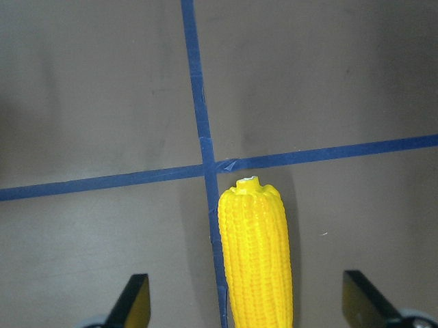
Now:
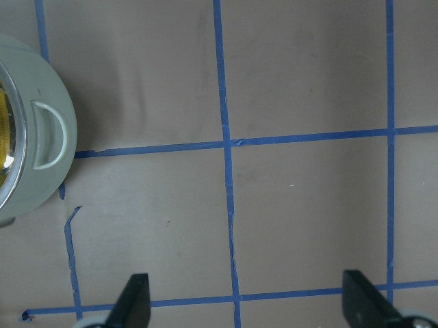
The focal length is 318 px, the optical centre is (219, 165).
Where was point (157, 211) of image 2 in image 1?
[95, 292]
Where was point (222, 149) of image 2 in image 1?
[201, 178]
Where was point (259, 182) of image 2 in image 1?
hidden
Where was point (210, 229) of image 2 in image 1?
[188, 316]
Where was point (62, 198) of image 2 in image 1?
out of view
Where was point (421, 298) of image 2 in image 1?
out of view
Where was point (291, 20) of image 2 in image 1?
out of view
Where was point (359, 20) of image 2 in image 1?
out of view
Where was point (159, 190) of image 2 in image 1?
[96, 256]
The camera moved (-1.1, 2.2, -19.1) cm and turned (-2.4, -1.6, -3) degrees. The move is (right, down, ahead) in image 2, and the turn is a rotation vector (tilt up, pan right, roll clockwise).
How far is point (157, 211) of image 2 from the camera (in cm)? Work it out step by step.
Match in image 1: (95, 292)
Lens distortion: small
Corrected for the turn = (95, 292) rotated by (2.4, 1.6, 3) degrees = (101, 269)
Shift in y = 269 - 211 = 58 px
Pixels from centre = 269 - 165 = 104 px
Depth = (focal length * move down - pixels from centre * move ahead) / shift = (318 * 2.2 - 104 * (-19.1)) / 58 = (699.6 - (-1986.4)) / 58 = 2686 / 58 = 46.3 cm
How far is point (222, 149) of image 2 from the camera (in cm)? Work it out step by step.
Match in image 1: (201, 178)
Lens distortion: small
Corrected for the turn = (201, 178) rotated by (2.4, 1.6, 3) degrees = (210, 164)
Shift in y = 164 - 149 = 15 px
Pixels from centre = 164 - 165 = -1 px
Depth = (focal length * move down - pixels from centre * move ahead) / shift = (318 * 2.2 - (-1) * (-19.1)) / 15 = (699.6 - 19.1) / 15 = 680.5 / 15 = 45.4 cm
